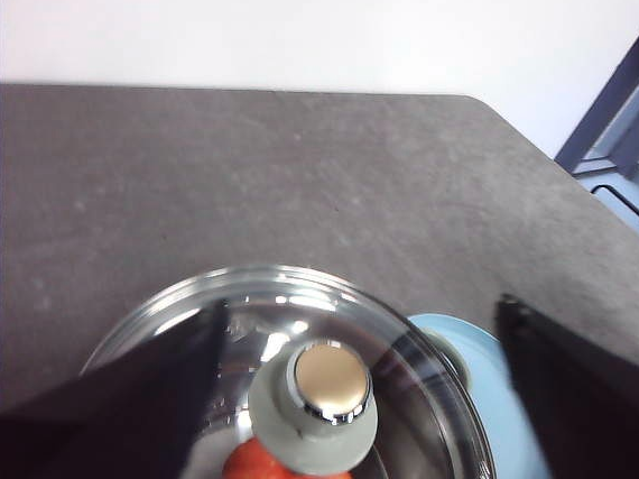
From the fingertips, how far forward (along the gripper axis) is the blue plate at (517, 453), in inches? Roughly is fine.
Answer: 10 in
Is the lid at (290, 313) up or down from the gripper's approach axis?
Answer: down
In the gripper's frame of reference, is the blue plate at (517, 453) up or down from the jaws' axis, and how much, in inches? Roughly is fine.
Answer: 12 in down
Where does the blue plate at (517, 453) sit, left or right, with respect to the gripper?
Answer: right
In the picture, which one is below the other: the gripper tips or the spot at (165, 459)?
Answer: the spot at (165, 459)
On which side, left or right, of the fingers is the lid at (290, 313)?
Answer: left
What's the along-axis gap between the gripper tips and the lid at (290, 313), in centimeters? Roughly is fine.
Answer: 21 cm
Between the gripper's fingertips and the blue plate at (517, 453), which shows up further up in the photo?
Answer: the gripper's fingertips
